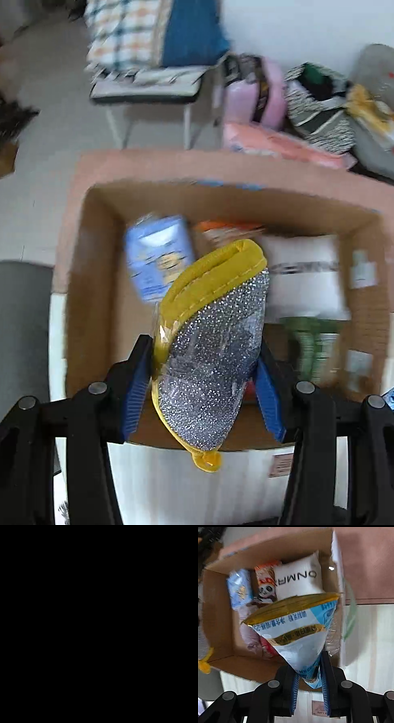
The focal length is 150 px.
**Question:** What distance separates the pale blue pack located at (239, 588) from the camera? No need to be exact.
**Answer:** Approximately 37 cm.

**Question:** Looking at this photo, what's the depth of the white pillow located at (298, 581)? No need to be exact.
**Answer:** Approximately 28 cm.

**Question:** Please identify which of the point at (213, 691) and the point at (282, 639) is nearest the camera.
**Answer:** The point at (282, 639).

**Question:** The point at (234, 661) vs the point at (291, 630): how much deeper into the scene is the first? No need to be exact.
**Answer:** Approximately 29 cm.

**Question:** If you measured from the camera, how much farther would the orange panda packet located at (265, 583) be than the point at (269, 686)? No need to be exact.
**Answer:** Approximately 25 cm.

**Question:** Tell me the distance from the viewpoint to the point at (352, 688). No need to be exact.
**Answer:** Approximately 7 cm.

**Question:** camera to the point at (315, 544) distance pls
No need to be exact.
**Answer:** Approximately 25 cm.

